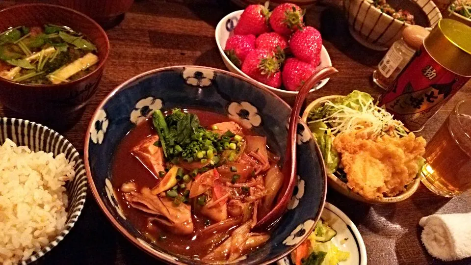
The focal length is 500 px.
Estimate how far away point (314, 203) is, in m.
0.414
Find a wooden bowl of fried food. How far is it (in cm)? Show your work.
Position in the image: (344, 181)
Edge pixels: (304, 111), (390, 202)
Span in pixels = sqrt((390 - 304)^2 + (202 - 111)^2) = 125 px
Real span ≈ 11.6 cm
Distance = focal length * real span / span in pixels = 500 * 11.6 / 125 = 46.4 cm
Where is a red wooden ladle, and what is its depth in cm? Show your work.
Position in the image: (292, 150)
Edge pixels: (268, 226), (320, 69)
Span in pixels = sqrt((320 - 268)^2 + (226 - 69)^2) = 165 px
Real span ≈ 14.6 cm
Distance = focal length * real span / span in pixels = 500 * 14.6 / 165 = 44.2 cm
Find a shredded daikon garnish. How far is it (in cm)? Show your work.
Position in the image: (361, 119)
Edge pixels: (310, 121), (404, 127)
Span in pixels = sqrt((404 - 310)^2 + (127 - 121)^2) = 94 px
Real span ≈ 9.8 cm
Distance = focal length * real span / span in pixels = 500 * 9.8 / 94 = 52.1 cm
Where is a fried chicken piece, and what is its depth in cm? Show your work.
Position in the image: (379, 162)
Edge pixels: (342, 162), (417, 163)
Span in pixels = sqrt((417 - 342)^2 + (163 - 162)^2) = 75 px
Real span ≈ 7.1 cm
Distance = focal length * real span / span in pixels = 500 * 7.1 / 75 = 47.3 cm
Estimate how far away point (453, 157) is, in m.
0.502
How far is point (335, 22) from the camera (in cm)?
72.6
